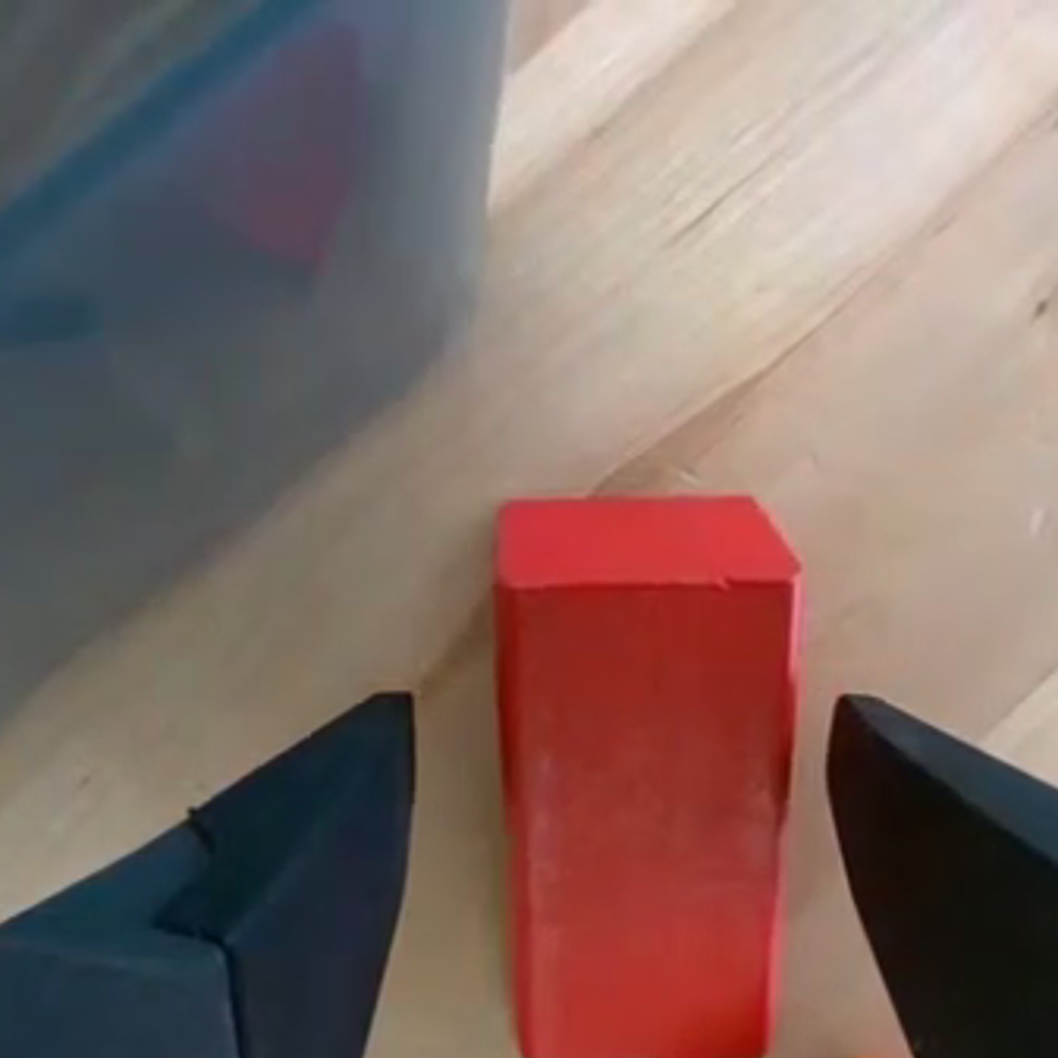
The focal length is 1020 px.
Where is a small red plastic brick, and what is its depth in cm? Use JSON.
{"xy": [645, 770], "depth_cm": 10.5}
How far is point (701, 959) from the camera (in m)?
0.109
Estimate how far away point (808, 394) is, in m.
0.122
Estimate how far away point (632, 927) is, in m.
0.109
